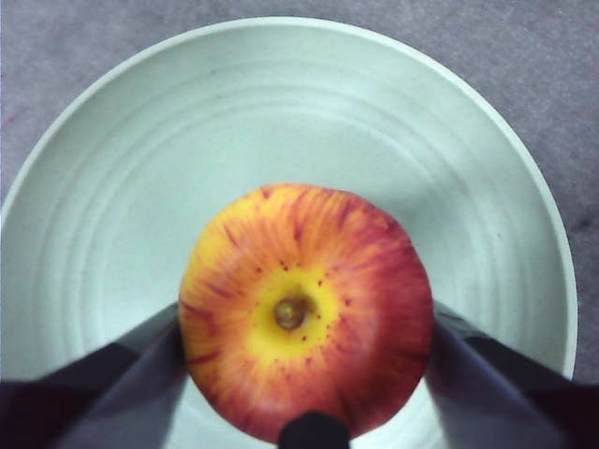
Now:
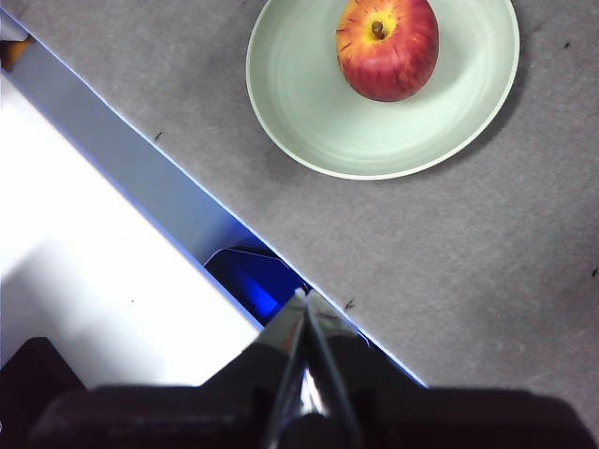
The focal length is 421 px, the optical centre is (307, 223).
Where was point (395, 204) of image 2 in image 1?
out of view
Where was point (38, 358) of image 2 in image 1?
out of view
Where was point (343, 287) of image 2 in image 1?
out of view
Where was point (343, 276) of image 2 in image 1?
out of view
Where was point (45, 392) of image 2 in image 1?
out of view
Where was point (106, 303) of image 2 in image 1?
out of view
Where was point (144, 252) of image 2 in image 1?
out of view
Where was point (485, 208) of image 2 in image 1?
out of view
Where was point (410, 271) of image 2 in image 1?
out of view
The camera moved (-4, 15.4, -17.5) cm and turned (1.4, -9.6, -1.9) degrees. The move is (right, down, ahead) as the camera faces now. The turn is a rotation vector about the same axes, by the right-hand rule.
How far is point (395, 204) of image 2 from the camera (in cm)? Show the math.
Same point in image 1: out of view, so can't triangulate
Depth: about 31.8 cm
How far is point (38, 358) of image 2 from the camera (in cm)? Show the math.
Same point in image 1: out of view, so can't triangulate
Depth: about 33.3 cm
